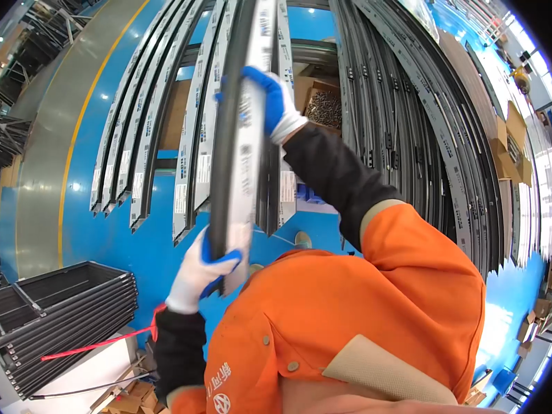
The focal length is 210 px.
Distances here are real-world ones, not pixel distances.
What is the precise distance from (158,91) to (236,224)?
0.521 m

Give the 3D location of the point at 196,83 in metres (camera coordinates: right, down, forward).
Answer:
(-0.216, -0.354, 0.493)

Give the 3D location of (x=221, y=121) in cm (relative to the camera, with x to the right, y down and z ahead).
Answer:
(-9.6, -15.6, 35.0)

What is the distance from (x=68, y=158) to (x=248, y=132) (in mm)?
2459

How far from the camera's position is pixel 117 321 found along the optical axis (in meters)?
1.075

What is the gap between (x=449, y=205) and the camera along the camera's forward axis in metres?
0.459

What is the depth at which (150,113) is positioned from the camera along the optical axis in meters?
0.497

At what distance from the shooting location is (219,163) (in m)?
0.348

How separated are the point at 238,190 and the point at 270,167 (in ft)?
0.728

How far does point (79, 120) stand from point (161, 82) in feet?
7.665

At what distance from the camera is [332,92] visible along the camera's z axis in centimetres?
65.9

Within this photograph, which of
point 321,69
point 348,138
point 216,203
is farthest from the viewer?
point 321,69

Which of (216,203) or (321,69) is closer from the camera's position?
(216,203)

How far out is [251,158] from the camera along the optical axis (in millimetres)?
315

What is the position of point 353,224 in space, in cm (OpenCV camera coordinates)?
(11.6, 2.5, 30.0)

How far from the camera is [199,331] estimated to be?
10.81 inches

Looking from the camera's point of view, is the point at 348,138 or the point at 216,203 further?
the point at 348,138

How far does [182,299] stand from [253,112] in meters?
0.313

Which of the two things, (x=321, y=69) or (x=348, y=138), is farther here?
(x=321, y=69)

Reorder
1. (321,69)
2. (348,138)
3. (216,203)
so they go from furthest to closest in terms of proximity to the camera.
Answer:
(321,69) > (348,138) > (216,203)

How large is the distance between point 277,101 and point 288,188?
0.690 ft

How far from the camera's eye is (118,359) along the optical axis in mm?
990

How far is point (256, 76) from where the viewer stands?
0.289 metres
